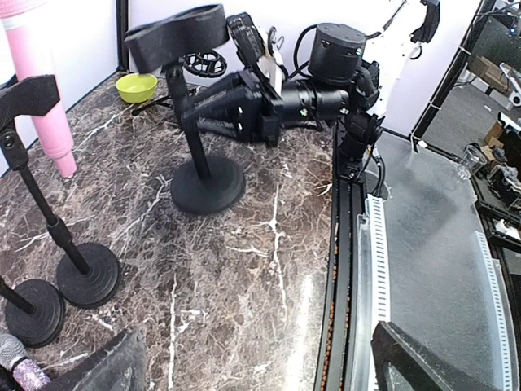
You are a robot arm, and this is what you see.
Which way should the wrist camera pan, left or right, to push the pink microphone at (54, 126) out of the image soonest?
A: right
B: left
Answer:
A
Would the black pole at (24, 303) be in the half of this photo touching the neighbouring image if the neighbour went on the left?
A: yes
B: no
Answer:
A
